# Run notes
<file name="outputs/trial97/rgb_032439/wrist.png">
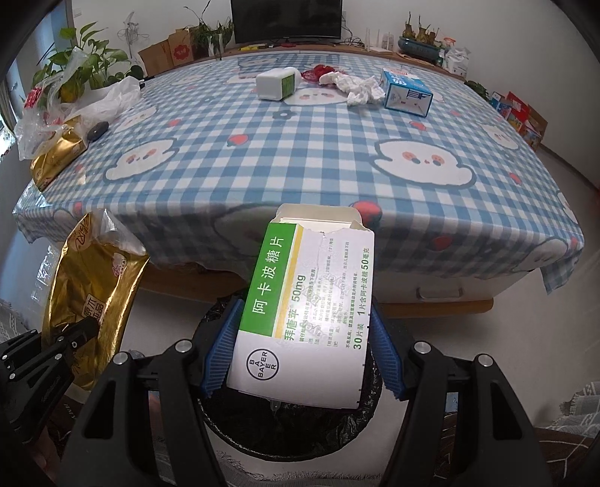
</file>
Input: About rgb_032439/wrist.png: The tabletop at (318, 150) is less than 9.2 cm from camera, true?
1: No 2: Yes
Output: 1
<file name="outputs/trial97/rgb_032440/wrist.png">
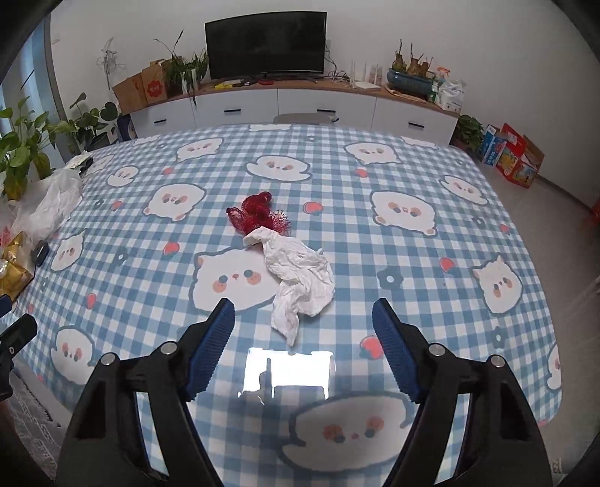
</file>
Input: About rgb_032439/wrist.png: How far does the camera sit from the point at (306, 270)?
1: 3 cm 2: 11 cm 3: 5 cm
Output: 2
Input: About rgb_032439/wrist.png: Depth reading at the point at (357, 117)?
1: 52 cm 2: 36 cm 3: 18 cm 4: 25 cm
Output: 4
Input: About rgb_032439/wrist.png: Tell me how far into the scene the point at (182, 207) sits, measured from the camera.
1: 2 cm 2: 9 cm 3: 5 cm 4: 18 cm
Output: 4
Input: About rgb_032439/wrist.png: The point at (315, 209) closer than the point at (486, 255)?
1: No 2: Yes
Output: 2
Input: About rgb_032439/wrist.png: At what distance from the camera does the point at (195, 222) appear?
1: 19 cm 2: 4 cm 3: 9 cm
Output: 1
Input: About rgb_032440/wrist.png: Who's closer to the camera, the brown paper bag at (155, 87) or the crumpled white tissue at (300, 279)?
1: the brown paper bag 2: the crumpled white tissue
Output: 2
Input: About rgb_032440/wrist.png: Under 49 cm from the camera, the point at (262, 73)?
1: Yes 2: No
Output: 2
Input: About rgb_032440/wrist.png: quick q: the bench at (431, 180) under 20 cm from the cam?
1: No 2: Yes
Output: 1
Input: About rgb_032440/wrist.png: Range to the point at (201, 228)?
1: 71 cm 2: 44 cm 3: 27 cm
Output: 3
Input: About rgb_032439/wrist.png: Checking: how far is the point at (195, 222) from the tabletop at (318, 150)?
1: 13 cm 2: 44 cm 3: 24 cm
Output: 1
